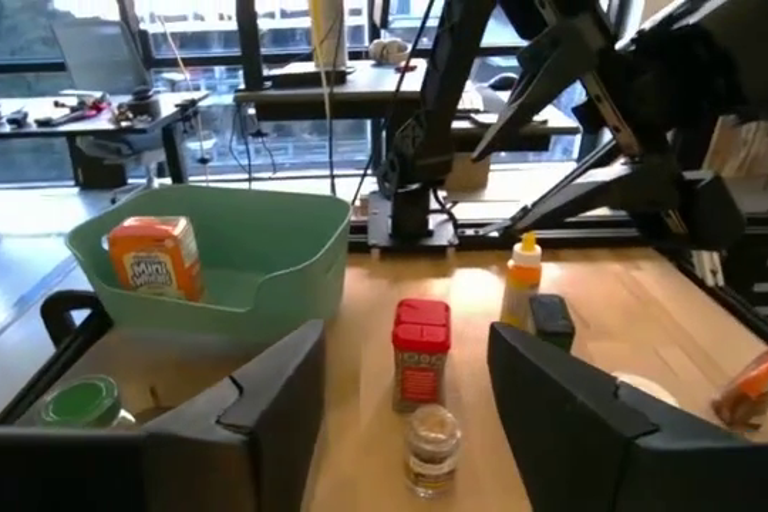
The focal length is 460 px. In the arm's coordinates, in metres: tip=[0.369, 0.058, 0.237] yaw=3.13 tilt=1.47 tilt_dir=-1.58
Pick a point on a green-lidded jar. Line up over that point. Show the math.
Green-lidded jar: at (83, 406)
Spot straight below the gripper: below the picture
Gap right in the picture ≈ -0.183 m
Gap up in the picture ≈ 0.118 m
Picture right, in the arm's axes = (cos(yaw), sin(yaw)) = (cos(3.13), sin(3.13)) = (-1.000, 0.012)
Picture up, in the arm's axes = (-sin(yaw), cos(yaw)) = (-0.012, -1.000)
Move = gap right * picture right + gap up * picture up = -0.183 * (-1.000, 0.012) + 0.118 * (-0.012, -1.000) = (0.182, -0.120) m
New position = tip + move = (0.369, 0.058) + (0.182, -0.120) = (0.551, -0.062) m
Length of the move = sqrt(0.182^2 + (-0.120)^2) = 0.218 m
Lined up to begin with (within 0.02 m)? 0.218 >= 0.02, so no
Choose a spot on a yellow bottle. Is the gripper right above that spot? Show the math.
Yellow bottle: at (525, 265)
Spot straight below the gripper: below the picture
Gap right in the picture ≈ 0.147 m
Gap up in the picture ≈ 0.326 m
Picture right, in the arm's axes = (cos(yaw), sin(yaw)) = (cos(3.13), sin(3.13)) = (-1.000, 0.012)
Picture up, in the arm's axes = (-sin(yaw), cos(yaw)) = (-0.012, -1.000)
Move = gap right * picture right + gap up * picture up = 0.147 * (-1.000, 0.012) + 0.326 * (-0.012, -1.000) = (-0.151, -0.324) m
New position = tip + move = (0.369, 0.058) + (-0.151, -0.324) = (0.218, -0.266) m
Length of the move = sqrt((-0.151)^2 + (-0.324)^2) = 0.357 m
Lined up (within 0.02 m)? 0.357 >= 0.02, so no
